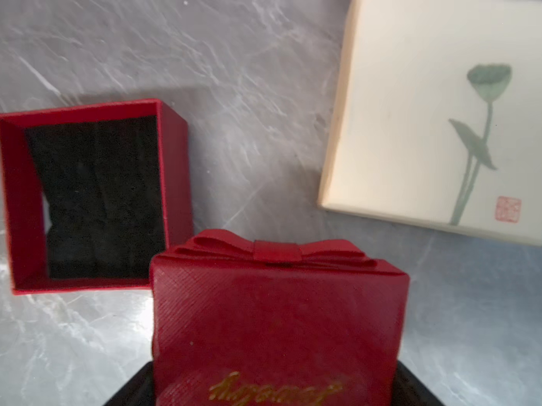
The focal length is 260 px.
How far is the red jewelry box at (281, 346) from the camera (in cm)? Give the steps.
Actual span ≈ 8.0 cm
Edge pixels: (153, 346), (399, 346)
Span in pixels = 399 - 153 = 246 px
Depth = focal length * actual span / span in pixels = 260 * 8.0 / 246 = 8.5 cm
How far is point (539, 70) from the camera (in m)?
0.099
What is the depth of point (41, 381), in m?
0.162
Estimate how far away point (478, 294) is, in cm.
14.0
